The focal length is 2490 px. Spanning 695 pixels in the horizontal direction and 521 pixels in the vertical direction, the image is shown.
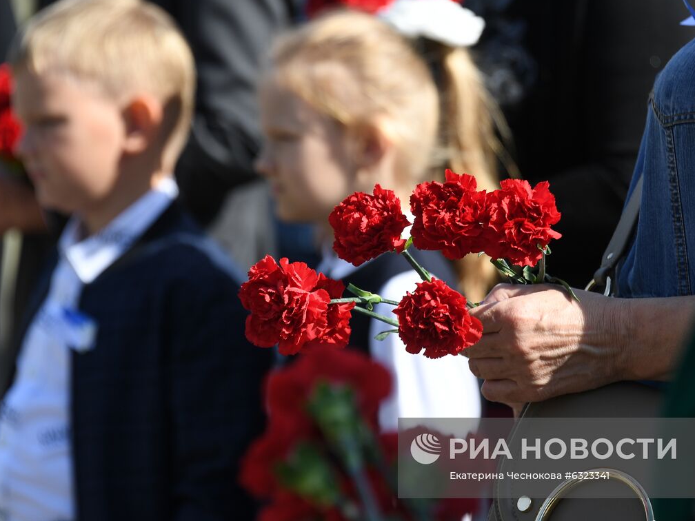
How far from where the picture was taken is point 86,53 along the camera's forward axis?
235 inches

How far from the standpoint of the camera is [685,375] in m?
1.47

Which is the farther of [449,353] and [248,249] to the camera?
[248,249]

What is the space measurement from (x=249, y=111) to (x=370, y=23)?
0.97 metres

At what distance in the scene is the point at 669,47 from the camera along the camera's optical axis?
15.5ft

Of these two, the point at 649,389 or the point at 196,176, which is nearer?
the point at 649,389

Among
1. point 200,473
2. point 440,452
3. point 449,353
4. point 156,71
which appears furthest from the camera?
point 156,71

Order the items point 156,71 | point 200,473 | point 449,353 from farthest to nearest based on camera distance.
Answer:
point 156,71 → point 200,473 → point 449,353

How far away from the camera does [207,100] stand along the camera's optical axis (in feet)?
21.5

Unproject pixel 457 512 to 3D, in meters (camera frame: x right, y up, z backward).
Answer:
(0.12, -0.28, -2.72)

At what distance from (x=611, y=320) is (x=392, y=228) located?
29 centimetres

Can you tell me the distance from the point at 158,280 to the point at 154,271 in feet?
0.16

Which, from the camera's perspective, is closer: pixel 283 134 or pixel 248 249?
pixel 283 134

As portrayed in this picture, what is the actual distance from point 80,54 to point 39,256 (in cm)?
174

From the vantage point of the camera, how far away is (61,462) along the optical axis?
5336 mm

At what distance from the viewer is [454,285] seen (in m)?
5.02

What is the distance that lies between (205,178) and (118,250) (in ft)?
2.55

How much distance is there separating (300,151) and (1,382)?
1160mm

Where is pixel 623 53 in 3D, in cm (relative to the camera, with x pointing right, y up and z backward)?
(53, 40, -480)

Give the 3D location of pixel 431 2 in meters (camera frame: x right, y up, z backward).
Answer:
(0.19, 0.57, -5.49)

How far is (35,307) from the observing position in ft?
19.4

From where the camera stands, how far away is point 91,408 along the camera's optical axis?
5279 millimetres

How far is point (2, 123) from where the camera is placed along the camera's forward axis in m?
6.72
